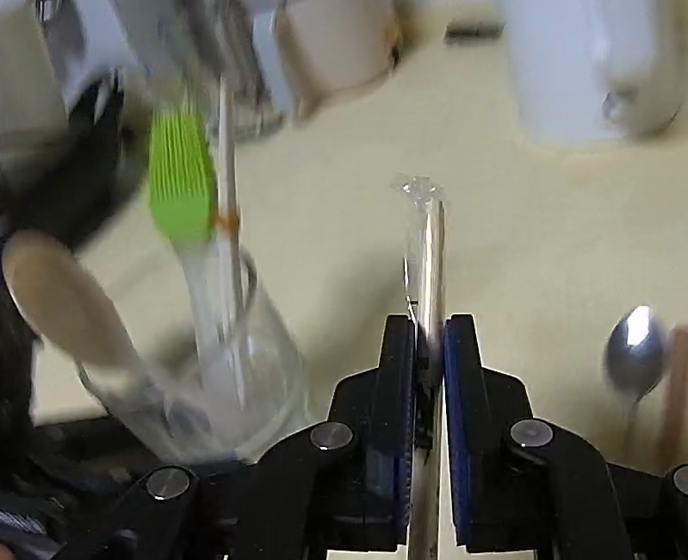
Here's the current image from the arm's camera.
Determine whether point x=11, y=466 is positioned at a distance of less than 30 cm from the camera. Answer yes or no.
yes
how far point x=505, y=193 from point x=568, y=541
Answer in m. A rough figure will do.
approx. 0.32 m
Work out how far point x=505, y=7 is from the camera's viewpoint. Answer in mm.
approx. 342 mm
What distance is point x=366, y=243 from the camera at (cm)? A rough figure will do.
approx. 37 cm
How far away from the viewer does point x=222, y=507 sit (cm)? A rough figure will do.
approx. 8 cm
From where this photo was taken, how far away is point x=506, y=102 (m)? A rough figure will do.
approx. 0.44 m
